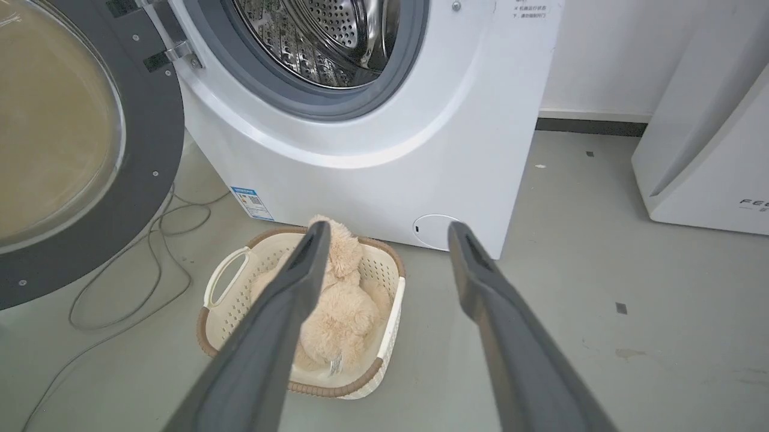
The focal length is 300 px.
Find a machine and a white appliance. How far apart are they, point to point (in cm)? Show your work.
Machine: pixel (372, 149), depth ≈ 48.6 cm
White appliance: pixel (702, 120), depth ≈ 47.0 cm
Gap across the image ≈ 55.6 cm
Depth gap = 48.6 − 47.0 = 1.6 cm
Total distance = √(gap across the image² + depth gap²) = √(55.6² + 1.6²) = 55.6 cm
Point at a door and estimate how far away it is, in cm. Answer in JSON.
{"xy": [163, 120], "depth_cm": 45.3}
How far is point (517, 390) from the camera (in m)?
0.06
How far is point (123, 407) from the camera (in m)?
0.52
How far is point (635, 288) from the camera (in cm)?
53.4
